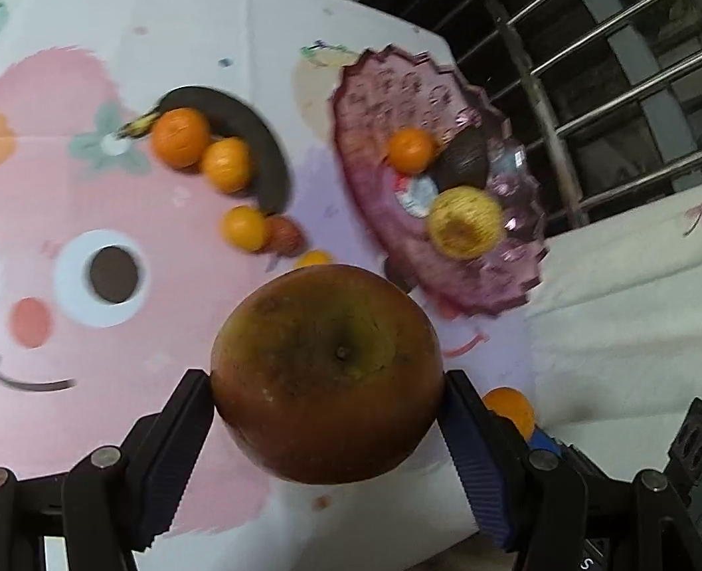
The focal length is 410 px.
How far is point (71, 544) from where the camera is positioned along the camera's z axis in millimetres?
45

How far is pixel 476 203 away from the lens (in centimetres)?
35.5

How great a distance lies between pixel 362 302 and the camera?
0.336ft

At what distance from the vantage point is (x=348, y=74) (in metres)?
0.308

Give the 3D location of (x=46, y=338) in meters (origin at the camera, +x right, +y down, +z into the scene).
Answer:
(-0.199, 0.037, 0.213)

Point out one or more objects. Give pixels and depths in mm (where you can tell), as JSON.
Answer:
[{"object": "pink glass fruit bowl", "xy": [368, 102]}, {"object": "dark banana", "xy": [266, 149], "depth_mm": 305}, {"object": "strawberry-like fruit", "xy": [287, 233], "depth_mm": 296}, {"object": "pink cartoon-face cloth", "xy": [43, 248], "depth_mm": 222}, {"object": "metal railing", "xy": [637, 13]}, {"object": "red-brown apple", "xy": [327, 373], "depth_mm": 92}]

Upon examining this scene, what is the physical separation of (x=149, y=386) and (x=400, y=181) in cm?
29.7

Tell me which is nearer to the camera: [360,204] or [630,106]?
[360,204]

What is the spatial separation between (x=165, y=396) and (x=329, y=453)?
202 millimetres

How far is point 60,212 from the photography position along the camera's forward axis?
23.2 cm

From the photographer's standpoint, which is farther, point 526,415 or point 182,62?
point 182,62

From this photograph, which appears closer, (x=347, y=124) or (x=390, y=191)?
(x=347, y=124)

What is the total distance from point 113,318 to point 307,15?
1.271 feet

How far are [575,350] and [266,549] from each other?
38.1 centimetres

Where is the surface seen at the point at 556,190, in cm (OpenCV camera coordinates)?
(30.6, -13.6, 53.9)

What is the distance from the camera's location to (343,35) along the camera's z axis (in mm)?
422

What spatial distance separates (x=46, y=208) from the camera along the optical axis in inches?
8.92

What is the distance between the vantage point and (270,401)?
0.298ft
